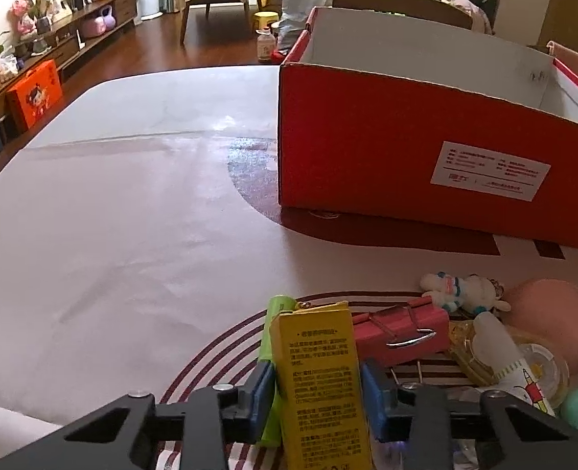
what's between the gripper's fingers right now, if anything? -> a yellow box covered in small print
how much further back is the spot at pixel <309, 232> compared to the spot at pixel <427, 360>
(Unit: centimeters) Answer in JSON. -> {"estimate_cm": 7.1}
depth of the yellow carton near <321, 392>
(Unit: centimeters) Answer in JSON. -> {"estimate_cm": 13.3}
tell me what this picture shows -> a robot gripper is at a yellow printed box on a cluttered table, with a big open red box behind it.
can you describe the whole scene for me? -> a dark gripper reaches in from the bottom of the view around a yellow box, next to a green item, a red item, a small doll-like figure and some other bits. a large open red box with a white label sits further back on a pale table covering. behind the table there's a brown floor, with shelves of small things off to the left.
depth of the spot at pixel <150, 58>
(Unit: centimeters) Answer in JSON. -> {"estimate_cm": 271.3}
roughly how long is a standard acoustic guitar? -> about 1 metre
